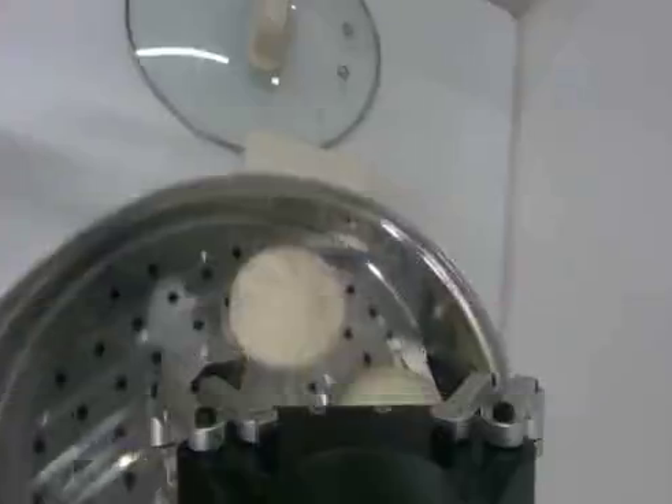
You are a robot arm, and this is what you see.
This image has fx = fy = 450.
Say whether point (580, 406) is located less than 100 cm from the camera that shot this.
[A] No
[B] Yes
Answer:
B
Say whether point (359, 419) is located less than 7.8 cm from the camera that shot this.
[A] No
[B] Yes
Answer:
A
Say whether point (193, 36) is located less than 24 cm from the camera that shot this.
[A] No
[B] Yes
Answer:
A
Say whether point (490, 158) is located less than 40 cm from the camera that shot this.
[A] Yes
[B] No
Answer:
B
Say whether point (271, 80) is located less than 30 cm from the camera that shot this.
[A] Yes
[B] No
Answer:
B
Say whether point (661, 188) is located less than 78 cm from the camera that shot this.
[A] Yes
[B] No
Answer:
A
